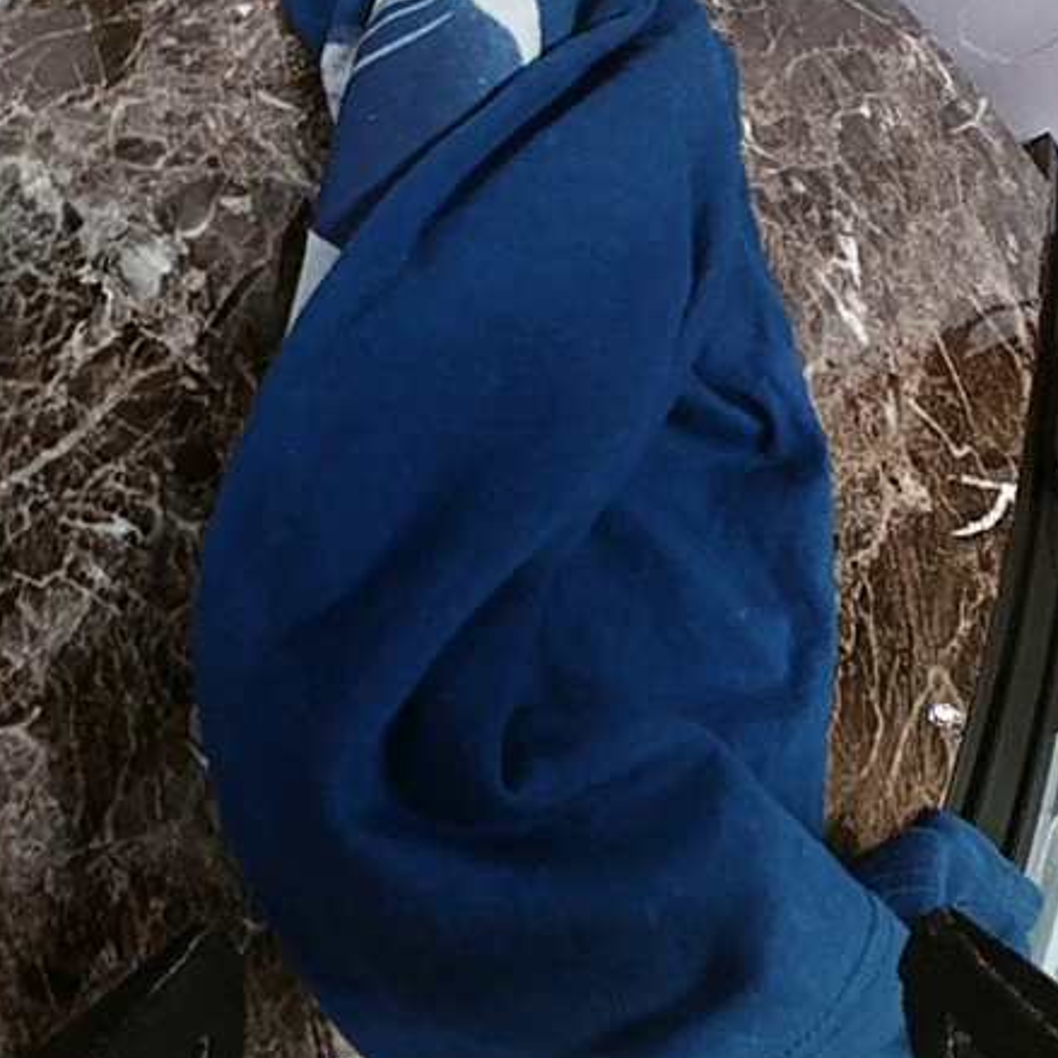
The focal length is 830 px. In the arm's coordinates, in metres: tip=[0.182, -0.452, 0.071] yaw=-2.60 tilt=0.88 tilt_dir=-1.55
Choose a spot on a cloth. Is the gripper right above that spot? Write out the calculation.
Cloth: at (480, 861)
Where the gripper would land: (496, 965)
Error right in the picture ~ -0.002 m
Error up in the picture ~ 0.015 m
Picture right, in the arm's axes = (cos(yaw), sin(yaw)) = (cos(-2.60), sin(-2.60)) = (-0.857, -0.516)
Picture up, in the arm's axes = (-sin(yaw), cos(yaw)) = (0.516, -0.857)
Move = error right * picture right + error up * picture up = -0.002 * (-0.857, -0.516) + 0.015 * (0.516, -0.857) = (0.009, -0.012) m
Goal = tip + move = (0.182, -0.452) + (0.009, -0.012) = (0.191, -0.464) m
Length of the move = sqrt(0.009**2 + (-0.012)**2) = 0.015 m
Lined up (within 0.02 m)? 0.015 < 0.02, so yes
